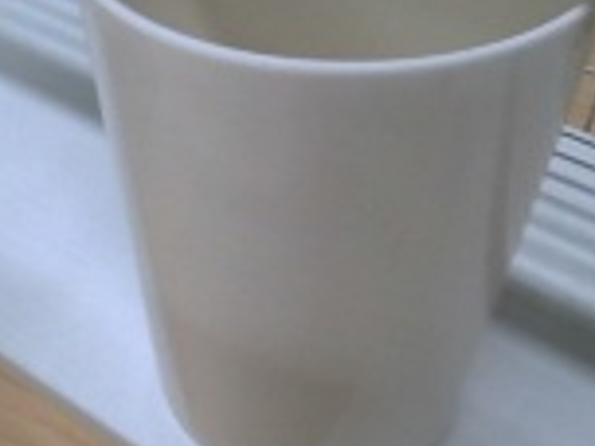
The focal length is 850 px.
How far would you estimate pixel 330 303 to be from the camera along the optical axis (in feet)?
0.40

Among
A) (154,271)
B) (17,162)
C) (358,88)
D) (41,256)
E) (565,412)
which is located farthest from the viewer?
(17,162)

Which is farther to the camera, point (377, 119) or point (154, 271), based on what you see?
point (154, 271)

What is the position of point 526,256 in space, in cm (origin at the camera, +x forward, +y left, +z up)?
(21.8, -5.7, -0.9)

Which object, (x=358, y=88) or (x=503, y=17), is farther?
(x=503, y=17)

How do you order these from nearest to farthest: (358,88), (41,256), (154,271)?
(358,88) → (154,271) → (41,256)

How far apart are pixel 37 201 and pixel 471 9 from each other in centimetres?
13.0

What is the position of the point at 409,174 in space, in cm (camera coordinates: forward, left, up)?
(10.4, -1.3, 0.6)

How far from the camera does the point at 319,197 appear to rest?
0.10 m

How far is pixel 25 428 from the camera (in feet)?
0.63

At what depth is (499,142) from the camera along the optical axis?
0.11 metres

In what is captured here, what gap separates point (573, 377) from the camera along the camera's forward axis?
0.19 meters

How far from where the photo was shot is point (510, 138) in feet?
0.35

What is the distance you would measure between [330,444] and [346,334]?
3.4cm

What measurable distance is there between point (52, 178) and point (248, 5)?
0.10m

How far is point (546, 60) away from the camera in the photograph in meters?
0.10

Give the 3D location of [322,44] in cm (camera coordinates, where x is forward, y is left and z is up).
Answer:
(16.0, -0.4, 3.2)

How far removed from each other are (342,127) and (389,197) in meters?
0.01

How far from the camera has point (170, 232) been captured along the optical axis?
0.401 feet

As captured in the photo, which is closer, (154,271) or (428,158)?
(428,158)

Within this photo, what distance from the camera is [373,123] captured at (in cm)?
9.7

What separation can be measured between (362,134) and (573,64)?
0.03m

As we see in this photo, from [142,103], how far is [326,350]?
0.155ft
